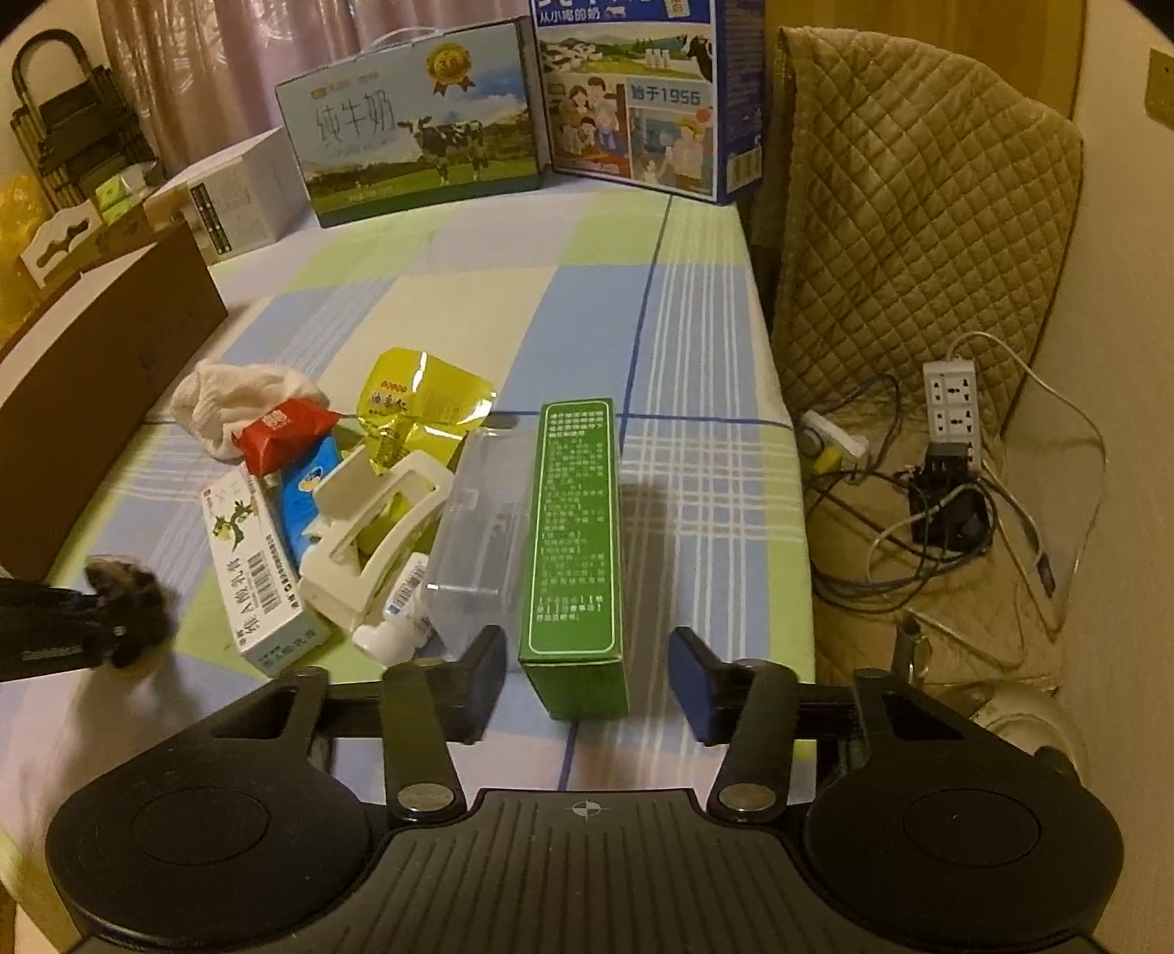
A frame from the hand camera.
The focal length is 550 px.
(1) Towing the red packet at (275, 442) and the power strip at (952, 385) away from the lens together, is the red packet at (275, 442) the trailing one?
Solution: Yes.
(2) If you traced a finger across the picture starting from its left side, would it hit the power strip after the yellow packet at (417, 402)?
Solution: Yes.
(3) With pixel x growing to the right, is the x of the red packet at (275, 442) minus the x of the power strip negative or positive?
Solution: Negative.
